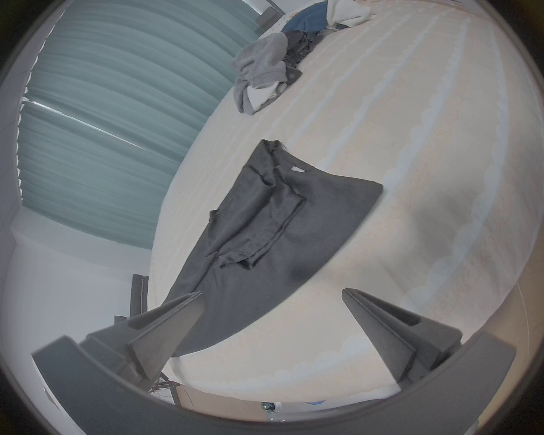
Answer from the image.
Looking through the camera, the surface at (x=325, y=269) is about 126 millimetres away.
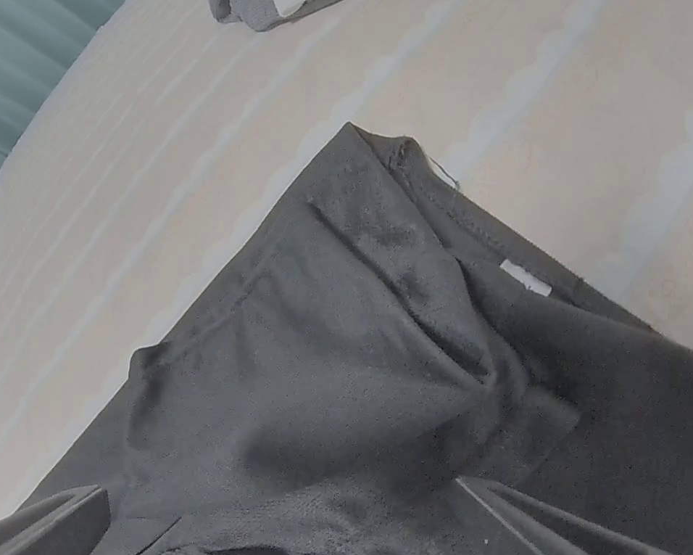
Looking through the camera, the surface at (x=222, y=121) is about 257 millimetres away.
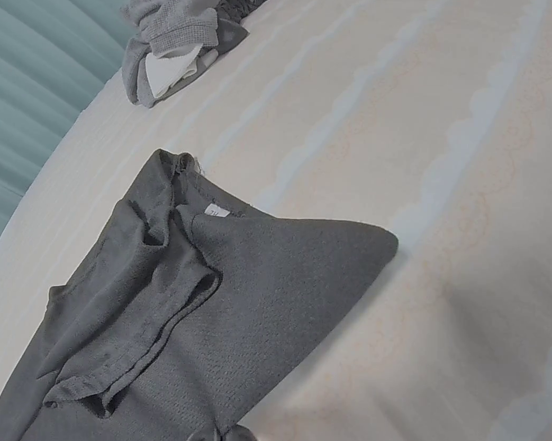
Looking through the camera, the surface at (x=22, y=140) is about 1056 millimetres away.
